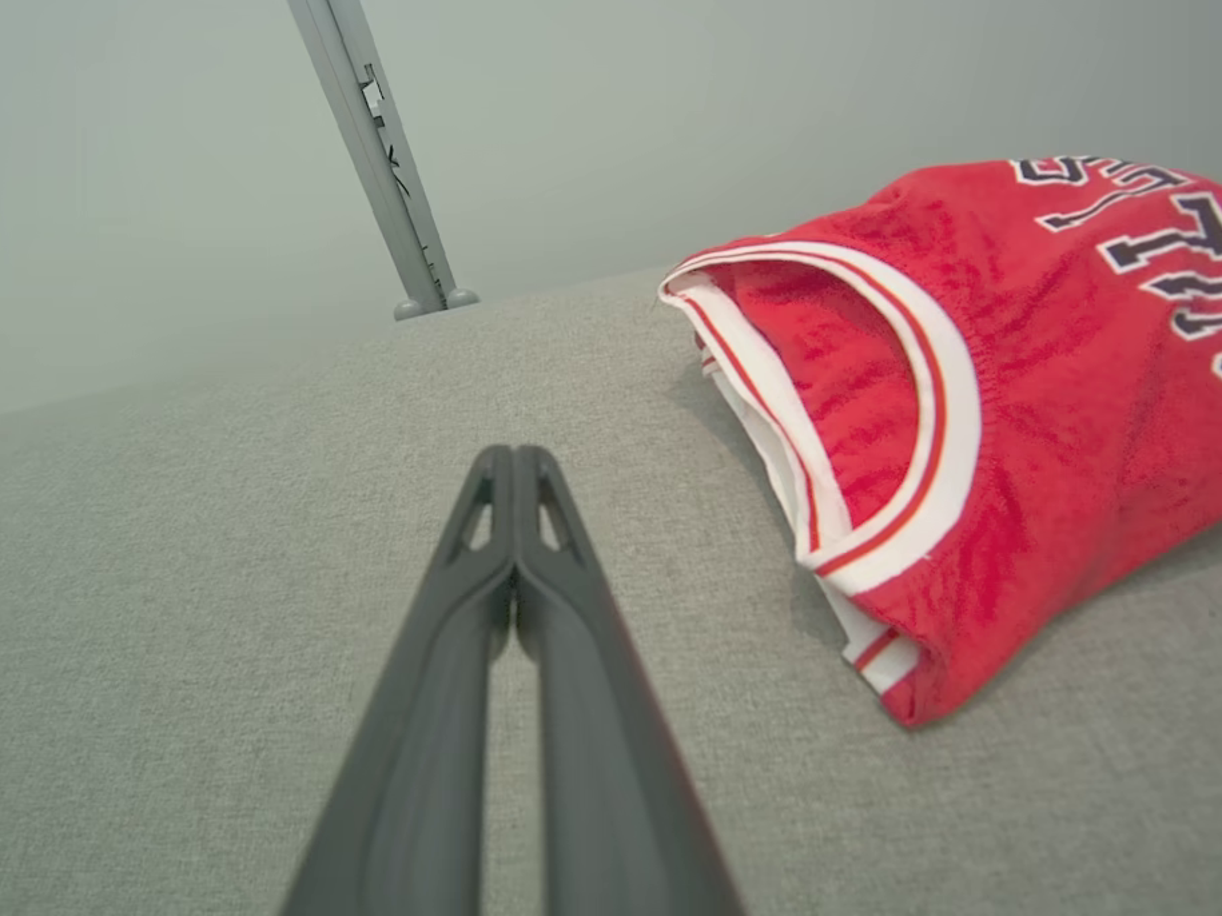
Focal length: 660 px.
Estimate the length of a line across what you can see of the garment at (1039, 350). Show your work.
Real size ≈ 15.8 cm
Edges: (947, 167), (1146, 560)
Apparent size = √((1146 − 947)² + (560 − 167)²) = 441 px
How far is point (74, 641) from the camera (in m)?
0.30
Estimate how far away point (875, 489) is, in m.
0.22
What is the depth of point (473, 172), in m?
0.71
